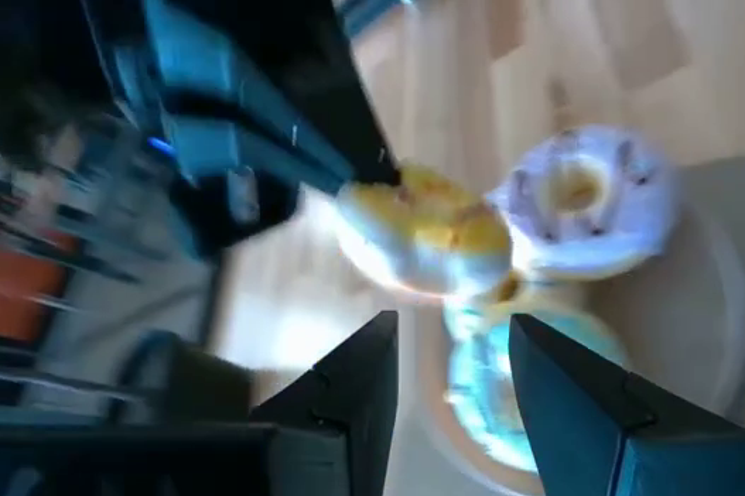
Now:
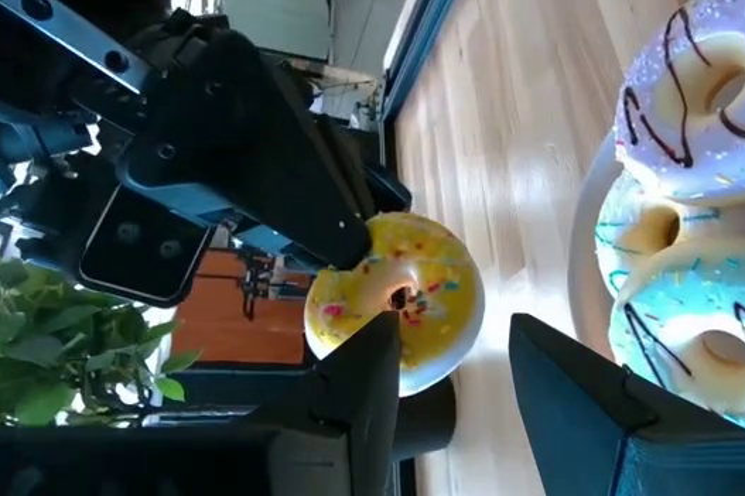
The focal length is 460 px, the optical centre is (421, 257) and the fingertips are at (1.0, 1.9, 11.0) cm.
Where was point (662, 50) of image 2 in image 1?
[550, 153]
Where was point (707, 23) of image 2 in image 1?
[585, 147]
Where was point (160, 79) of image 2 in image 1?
out of view
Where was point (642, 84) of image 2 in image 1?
[534, 172]
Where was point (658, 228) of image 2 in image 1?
[505, 283]
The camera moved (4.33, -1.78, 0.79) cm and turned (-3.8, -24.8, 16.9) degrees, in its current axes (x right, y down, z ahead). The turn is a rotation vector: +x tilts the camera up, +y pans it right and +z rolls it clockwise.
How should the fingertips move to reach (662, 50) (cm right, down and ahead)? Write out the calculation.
In image 1: (550, 153)
Lens distortion: small
With the camera's turn undone = (550, 153) rotated by (3.8, 24.8, -16.9) degrees = (759, 14)
Disparity in x = 759 − 662 = 97 px
Pixels from centre = 759 − 421 = 338 px
Depth = (focal length × move right − pixels from centre × move ahead) ÷ disparity = (460 × 4.33 − 338 × 0.79) ÷ 97 = (1991.8 − 267.02) ÷ 97 = 1724.78 ÷ 97 = 17.8 cm
Right of the camera ≈ 9.5 cm
Down from the camera ≈ -8.1 cm
From the fingertips = (right, down, depth) − fingertips = (9.5, -8.1, 17.8) − (1.0, 1.9, 11.0) = (8.5, -10.0, 6.8) cm
Is that point where the fingertips would close? no
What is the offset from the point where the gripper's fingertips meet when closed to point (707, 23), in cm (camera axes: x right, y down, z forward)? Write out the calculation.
In image 1: (585, 147)
Lens distortion: small
With the camera's turn undone = (585, 147) rotated by (3.8, 24.8, -16.9) degrees = (812, -17)
Disparity in x = 812 − 707 = 105 px
Pixels from centre = 812 − 421 = 391 px
Depth = (focal length × move right − pixels from centre × move ahead) ÷ disparity = (460 × 4.33 − 391 × 0.79) ÷ 105 = (1991.8 − 308.89) ÷ 105 = 1682.91 ÷ 105 = 16.0 cm
Right of the camera ≈ 10.1 cm
Down from the camera ≈ -8.3 cm
From the fingertips = (right, down, depth) − fingertips = (10.1, -8.3, 16.0) − (1.0, 1.9, 11.0) = (9.1, -10.2, 5.0) cm
Is that point where the fingertips would close? no
